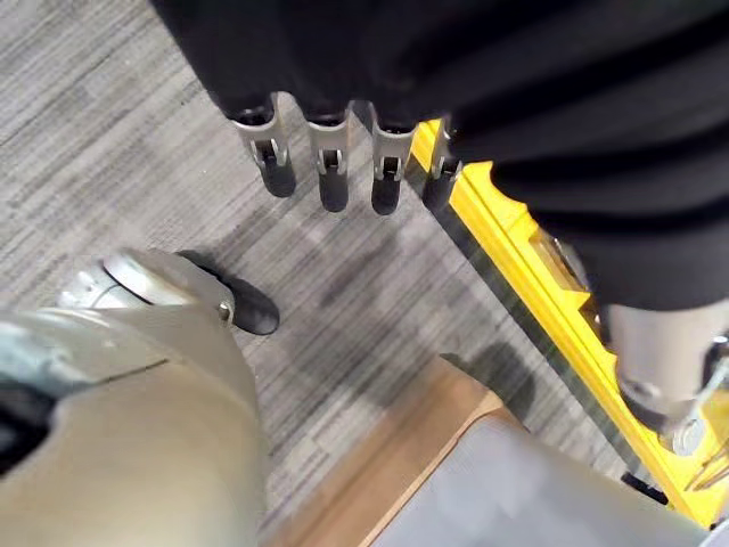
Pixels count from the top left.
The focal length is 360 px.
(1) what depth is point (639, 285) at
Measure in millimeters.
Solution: It's about 61 mm away.
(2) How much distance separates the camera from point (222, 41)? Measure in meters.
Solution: Roughly 0.06 m.
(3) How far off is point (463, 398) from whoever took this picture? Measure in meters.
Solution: It's roughly 0.57 m from the lens.
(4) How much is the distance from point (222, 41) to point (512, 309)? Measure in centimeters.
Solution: I get 69 cm.
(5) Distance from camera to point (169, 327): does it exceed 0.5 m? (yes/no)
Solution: No.
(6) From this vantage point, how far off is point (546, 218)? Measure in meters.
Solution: 0.07 m from the camera.
